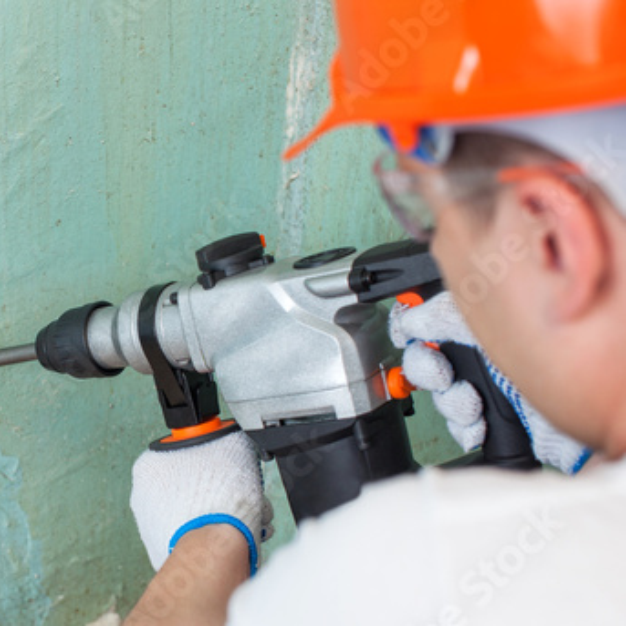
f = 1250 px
* **breadth of the gray tool housing:** 0.129 m
* **farther of the safety glasses and the blue cuff on glove near (221, 521):** the blue cuff on glove
* **the white knit glove near (464, 393) camera depth:** 0.943 m
